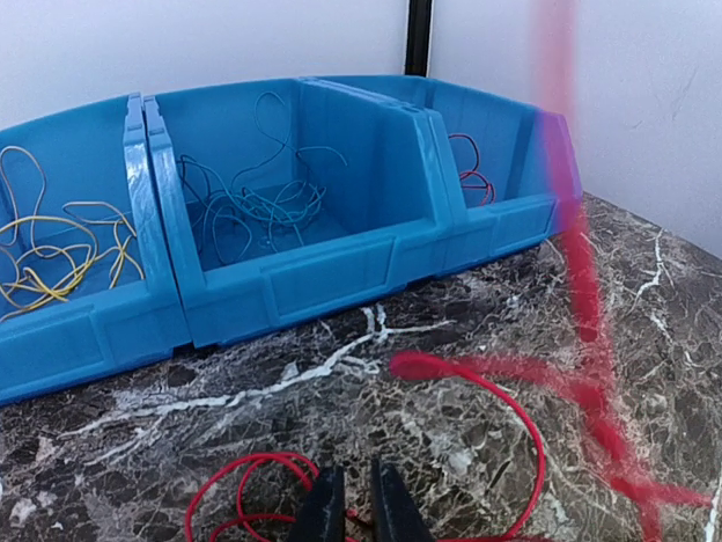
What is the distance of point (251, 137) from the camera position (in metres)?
0.356

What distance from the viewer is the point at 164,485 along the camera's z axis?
0.452ft

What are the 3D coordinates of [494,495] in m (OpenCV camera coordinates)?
(0.058, 0.095, 0.145)

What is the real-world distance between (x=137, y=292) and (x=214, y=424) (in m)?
0.071

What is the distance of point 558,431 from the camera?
171 millimetres

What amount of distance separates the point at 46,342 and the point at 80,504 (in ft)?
0.240

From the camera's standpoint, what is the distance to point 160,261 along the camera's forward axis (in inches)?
6.03

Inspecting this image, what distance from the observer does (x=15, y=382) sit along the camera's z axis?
131mm

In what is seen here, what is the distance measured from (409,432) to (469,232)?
0.125 metres

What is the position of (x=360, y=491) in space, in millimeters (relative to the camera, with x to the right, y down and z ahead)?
(0, 48, 77)

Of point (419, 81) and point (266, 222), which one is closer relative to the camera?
point (266, 222)

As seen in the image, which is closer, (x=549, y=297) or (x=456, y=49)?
(x=549, y=297)

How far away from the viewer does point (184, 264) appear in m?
0.159

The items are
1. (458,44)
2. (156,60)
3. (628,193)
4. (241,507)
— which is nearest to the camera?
(241,507)

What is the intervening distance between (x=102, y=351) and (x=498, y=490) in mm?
184

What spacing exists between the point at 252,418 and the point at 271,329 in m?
0.049

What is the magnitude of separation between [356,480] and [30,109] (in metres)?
0.503

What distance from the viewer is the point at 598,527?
0.125m

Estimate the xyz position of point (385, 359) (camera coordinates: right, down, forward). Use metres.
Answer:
(0.014, 0.048, 0.211)

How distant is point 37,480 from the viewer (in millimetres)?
123

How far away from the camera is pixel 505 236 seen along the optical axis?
10.27 inches

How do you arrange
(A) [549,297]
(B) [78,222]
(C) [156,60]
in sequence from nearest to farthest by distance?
(A) [549,297] < (B) [78,222] < (C) [156,60]

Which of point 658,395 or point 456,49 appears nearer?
point 658,395
